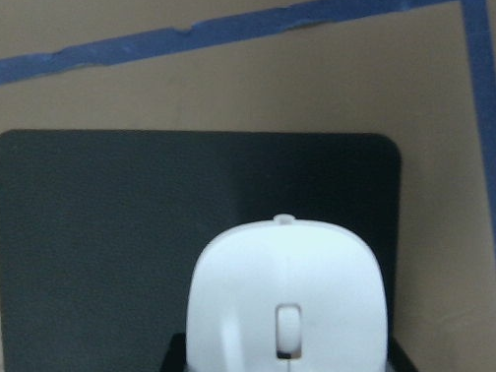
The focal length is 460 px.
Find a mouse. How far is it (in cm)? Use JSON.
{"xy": [287, 314], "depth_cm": 12.3}
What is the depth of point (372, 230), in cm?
18.5
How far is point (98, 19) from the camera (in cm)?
17.6
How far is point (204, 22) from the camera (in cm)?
17.6
